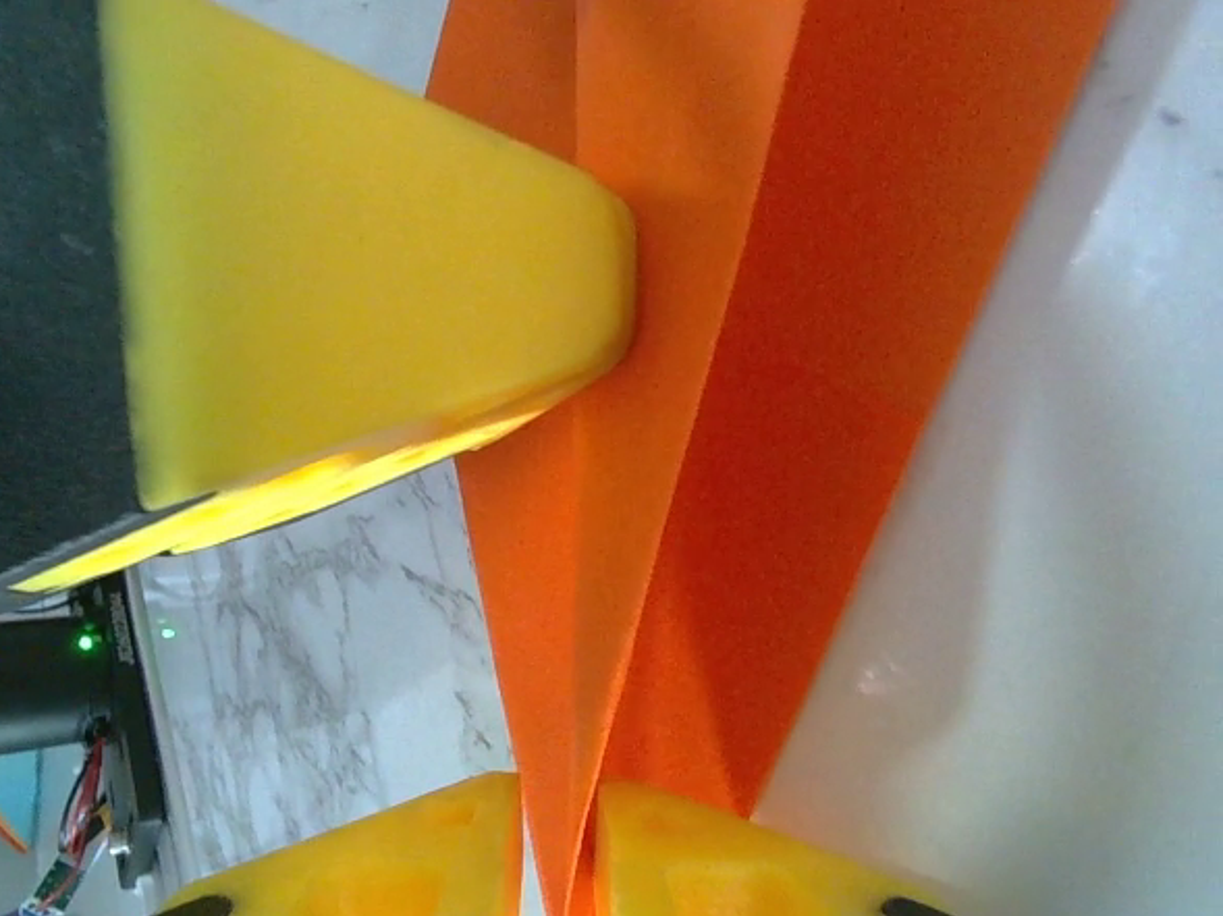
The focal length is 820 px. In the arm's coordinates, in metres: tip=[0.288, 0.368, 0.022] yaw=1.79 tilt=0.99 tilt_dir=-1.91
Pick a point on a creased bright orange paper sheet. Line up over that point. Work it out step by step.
Creased bright orange paper sheet: pixel (671, 528)
Where the gripper would land: (563, 818)
Gap right in the picture ≈ 0.012 m
Gap up in the picture ≈ 0.033 m
Picture right, in the arm's axes = (cos(yaw), sin(yaw)) = (cos(1.79), sin(1.79)) = (-0.217, 0.976)
Picture up, in the arm's axes = (-sin(yaw), cos(yaw)) = (-0.976, -0.217)
Move = gap right × picture right + gap up × picture up = 0.012 × (-0.217, 0.976) + 0.033 × (-0.976, -0.217) = (-0.035, 0.005) m
Goal = tip + move = (0.288, 0.368) + (-0.035, 0.005) = (0.253, 0.373) m
Distance to move = √((-0.035)² + 0.005²) = 0.035 m
Lined up already (within 0.02 m)? 0.035 ≥ 0.02, so no
